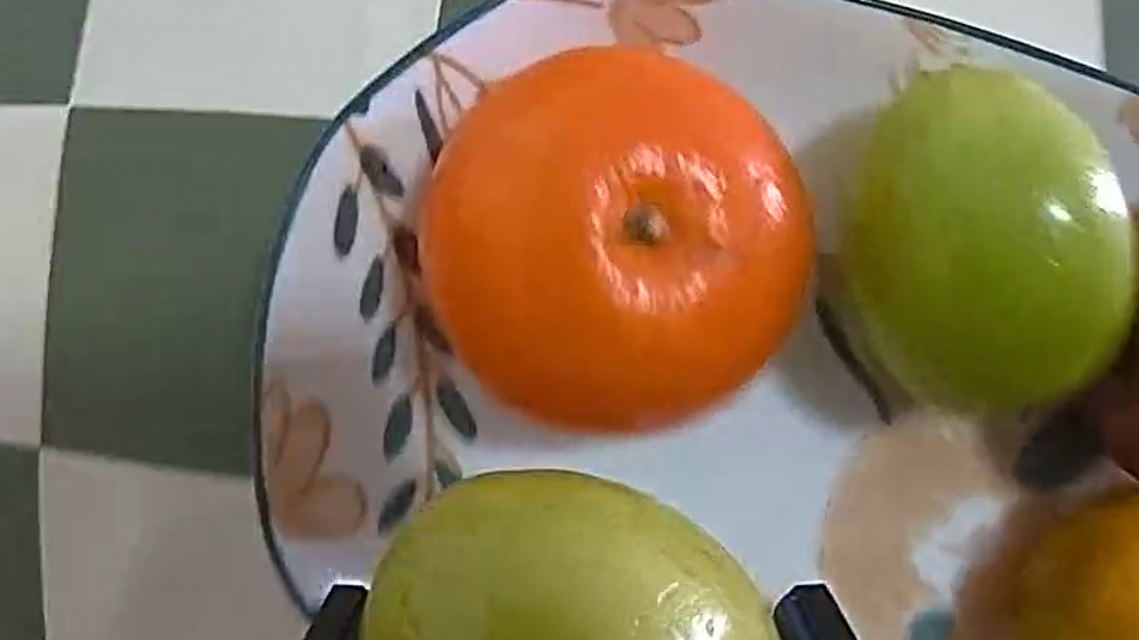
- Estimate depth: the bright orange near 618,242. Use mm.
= 114
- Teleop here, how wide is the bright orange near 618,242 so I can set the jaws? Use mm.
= 57
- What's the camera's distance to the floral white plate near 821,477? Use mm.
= 172
